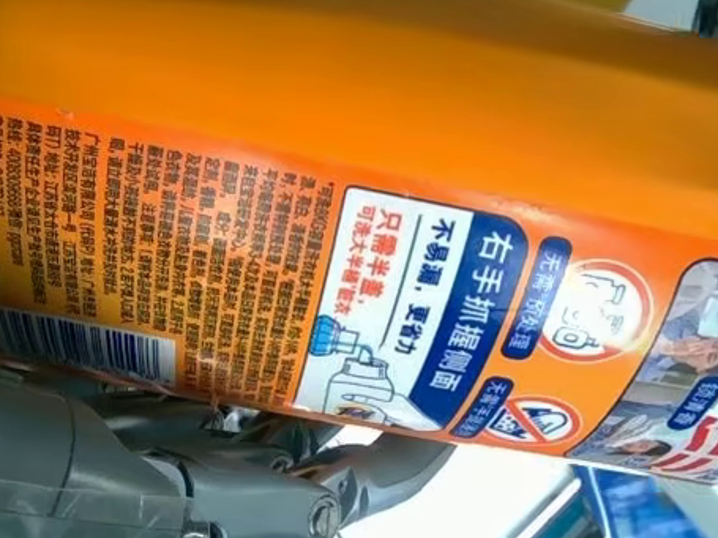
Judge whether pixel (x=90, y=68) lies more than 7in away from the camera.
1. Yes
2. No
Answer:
2
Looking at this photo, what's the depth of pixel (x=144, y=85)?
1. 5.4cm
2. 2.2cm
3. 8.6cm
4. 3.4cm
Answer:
3
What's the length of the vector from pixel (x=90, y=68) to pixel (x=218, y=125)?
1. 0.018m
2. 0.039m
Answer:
1
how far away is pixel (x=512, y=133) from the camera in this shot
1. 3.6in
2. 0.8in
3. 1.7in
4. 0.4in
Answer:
1
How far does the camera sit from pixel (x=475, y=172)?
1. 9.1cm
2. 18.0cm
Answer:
1
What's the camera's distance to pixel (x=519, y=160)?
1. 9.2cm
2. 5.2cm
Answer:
1
